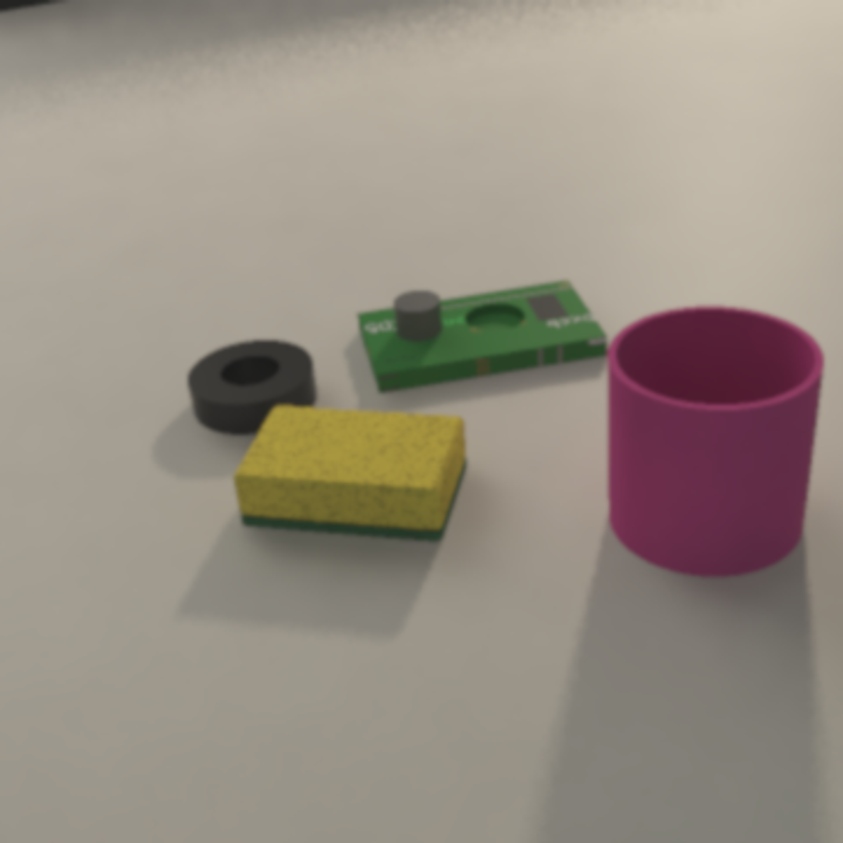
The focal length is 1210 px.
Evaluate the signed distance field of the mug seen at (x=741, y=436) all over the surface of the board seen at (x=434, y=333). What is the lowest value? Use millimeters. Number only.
82
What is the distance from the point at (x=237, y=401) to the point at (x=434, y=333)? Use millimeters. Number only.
120
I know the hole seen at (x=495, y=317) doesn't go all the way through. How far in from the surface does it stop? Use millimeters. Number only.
7
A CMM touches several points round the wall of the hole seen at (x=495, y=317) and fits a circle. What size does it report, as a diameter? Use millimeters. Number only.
34
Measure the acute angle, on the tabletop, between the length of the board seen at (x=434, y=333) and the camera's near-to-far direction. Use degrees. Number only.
82
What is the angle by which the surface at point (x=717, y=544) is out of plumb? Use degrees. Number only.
1
